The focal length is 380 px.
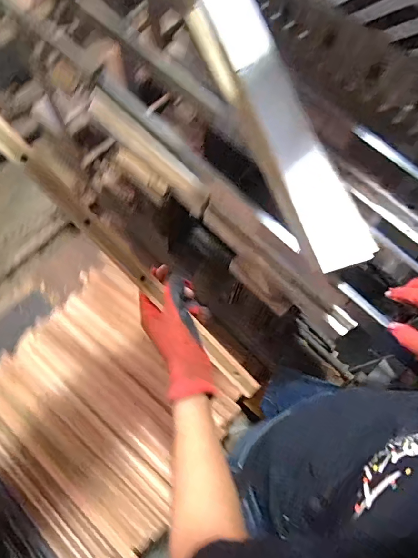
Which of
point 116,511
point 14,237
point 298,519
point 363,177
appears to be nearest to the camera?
point 298,519

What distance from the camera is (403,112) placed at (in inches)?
25.90

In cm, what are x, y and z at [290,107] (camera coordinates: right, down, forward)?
(11.9, -25.1, 60.4)

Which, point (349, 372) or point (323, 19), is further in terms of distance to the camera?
point (349, 372)

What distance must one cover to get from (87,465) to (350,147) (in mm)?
882

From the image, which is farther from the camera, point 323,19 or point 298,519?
point 323,19

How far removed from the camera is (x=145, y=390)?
0.958 metres

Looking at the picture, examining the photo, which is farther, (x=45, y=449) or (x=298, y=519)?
(x=45, y=449)

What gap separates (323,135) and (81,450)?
85.6cm

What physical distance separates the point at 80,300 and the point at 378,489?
0.959 m

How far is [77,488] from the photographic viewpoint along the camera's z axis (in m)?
0.864

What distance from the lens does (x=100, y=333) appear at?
3.352ft

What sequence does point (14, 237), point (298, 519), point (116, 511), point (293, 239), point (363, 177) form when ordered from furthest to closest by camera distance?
1. point (14, 237)
2. point (116, 511)
3. point (363, 177)
4. point (293, 239)
5. point (298, 519)

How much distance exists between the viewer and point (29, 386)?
2.977 feet

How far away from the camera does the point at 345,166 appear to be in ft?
2.471

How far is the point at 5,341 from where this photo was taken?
1067 mm

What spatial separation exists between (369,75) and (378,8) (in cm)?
12.9

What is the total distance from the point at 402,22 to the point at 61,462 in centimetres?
104.9

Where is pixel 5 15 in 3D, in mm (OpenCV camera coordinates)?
(-400, -511, 768)

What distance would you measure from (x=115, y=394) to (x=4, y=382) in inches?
11.61

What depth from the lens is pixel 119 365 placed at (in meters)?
0.976

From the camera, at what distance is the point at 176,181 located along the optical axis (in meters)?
0.761

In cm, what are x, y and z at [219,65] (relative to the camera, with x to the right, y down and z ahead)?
(1.5, -35.0, 67.3)
